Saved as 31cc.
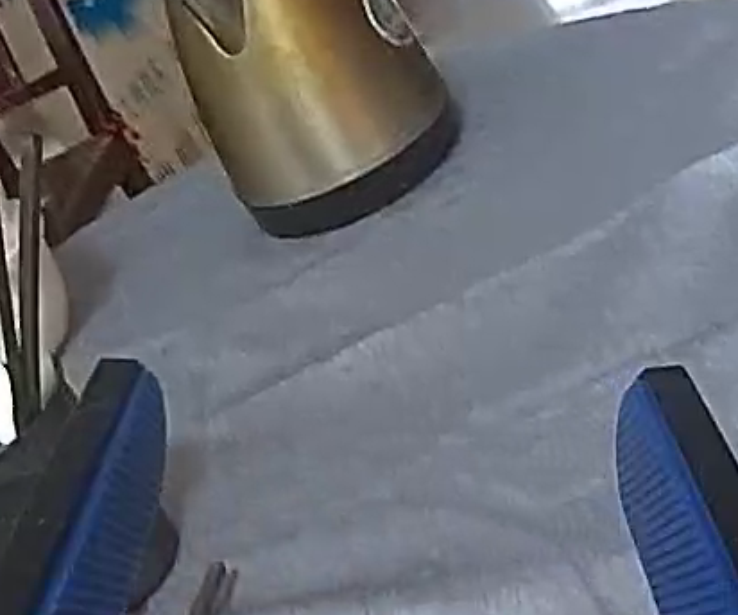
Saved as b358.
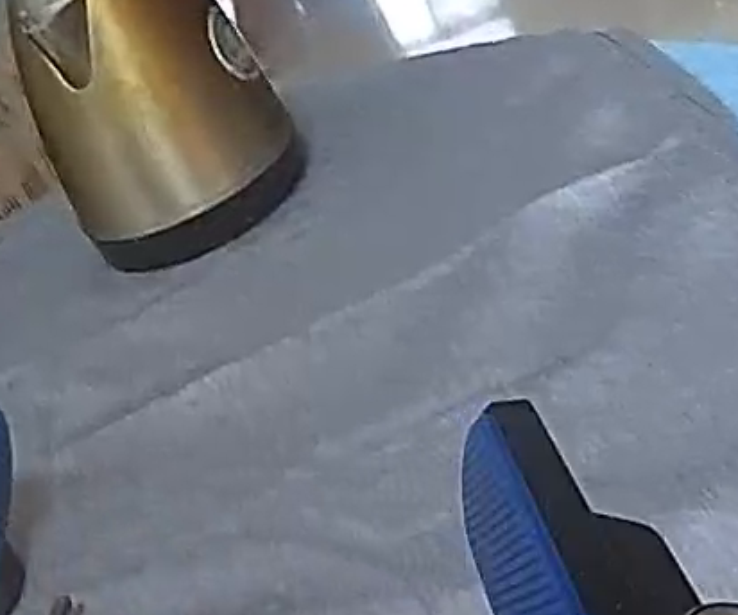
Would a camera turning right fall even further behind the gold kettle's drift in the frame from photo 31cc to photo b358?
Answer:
Yes
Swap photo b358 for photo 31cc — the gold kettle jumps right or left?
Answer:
Right
